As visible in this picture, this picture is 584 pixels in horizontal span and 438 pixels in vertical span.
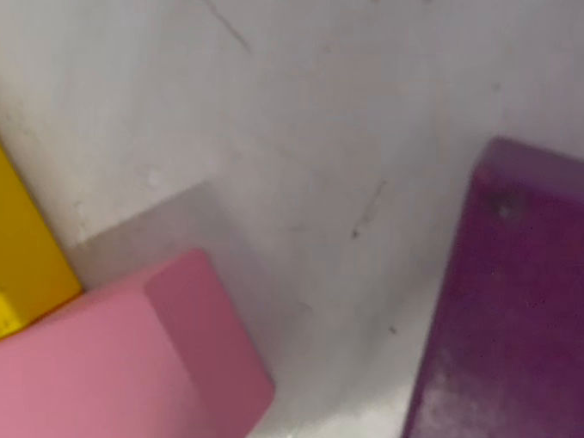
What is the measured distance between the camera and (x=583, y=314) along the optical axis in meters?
0.060

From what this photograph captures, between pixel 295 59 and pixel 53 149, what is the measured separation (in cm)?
4.9

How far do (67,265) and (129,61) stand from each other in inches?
1.59

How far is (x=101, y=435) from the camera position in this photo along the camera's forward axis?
10.3 centimetres

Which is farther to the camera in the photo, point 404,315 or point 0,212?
point 0,212

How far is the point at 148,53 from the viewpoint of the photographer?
0.303ft

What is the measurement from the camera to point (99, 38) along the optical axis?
95 millimetres

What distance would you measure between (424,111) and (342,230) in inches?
0.81

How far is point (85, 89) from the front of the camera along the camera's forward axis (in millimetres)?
100

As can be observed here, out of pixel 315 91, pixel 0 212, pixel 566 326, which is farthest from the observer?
pixel 0 212

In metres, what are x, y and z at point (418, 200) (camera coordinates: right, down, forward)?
(0.018, -0.002, 0.080)

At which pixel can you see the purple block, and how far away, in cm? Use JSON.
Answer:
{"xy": [556, 377], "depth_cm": 6.4}

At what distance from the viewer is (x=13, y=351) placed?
0.106 meters

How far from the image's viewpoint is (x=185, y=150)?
0.095 m

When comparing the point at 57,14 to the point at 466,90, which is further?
the point at 57,14

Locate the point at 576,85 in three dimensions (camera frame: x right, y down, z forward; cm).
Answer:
(3.4, -1.5, 6.6)

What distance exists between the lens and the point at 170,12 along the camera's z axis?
0.291 feet
